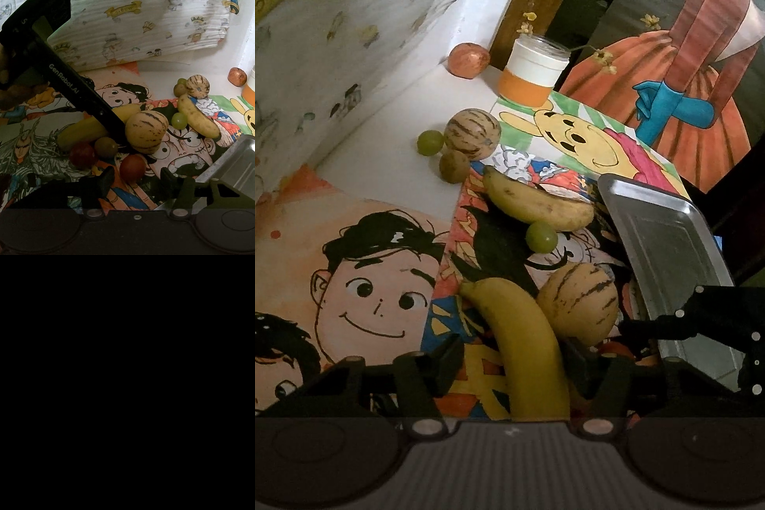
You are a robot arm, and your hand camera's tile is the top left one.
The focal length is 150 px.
the banana seen at (89, 127) camera depth ... 167mm.
depth at the steel tray seen at (253, 172) ... 166mm.
the red fruit seen at (133, 169) physical width ... 31mm.
depth reading for the red fruit seen at (133, 169) ... 149mm.
